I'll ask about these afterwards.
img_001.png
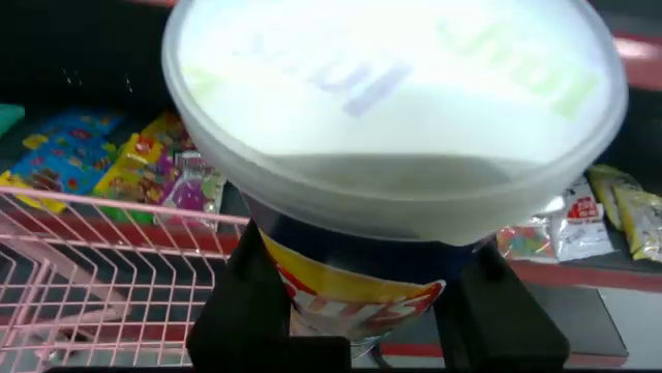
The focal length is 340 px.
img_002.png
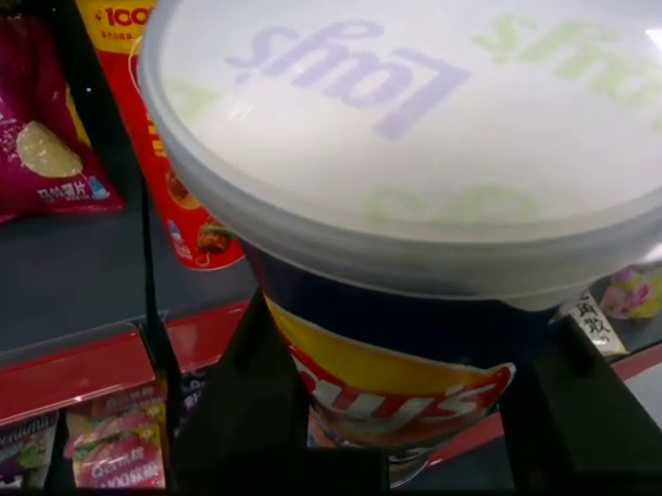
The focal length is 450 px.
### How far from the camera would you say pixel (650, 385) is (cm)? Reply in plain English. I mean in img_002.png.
It's roughly 120.7 cm from the lens.

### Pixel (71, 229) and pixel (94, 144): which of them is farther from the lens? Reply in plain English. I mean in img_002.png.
Pixel (94, 144) is the more distant one.

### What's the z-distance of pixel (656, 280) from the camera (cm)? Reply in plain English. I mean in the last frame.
Somewhere near 76.2 cm.

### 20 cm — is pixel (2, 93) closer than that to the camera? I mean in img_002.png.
nope

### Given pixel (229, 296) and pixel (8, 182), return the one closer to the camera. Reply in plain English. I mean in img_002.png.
Pixel (229, 296), it seems.

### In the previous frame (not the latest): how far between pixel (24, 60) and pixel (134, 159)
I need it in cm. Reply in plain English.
Somewhere around 28.5 cm.

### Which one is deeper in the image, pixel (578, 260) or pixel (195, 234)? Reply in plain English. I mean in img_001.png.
Pixel (578, 260).

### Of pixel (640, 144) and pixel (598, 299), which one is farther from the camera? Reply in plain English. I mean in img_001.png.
The farther one is pixel (598, 299).

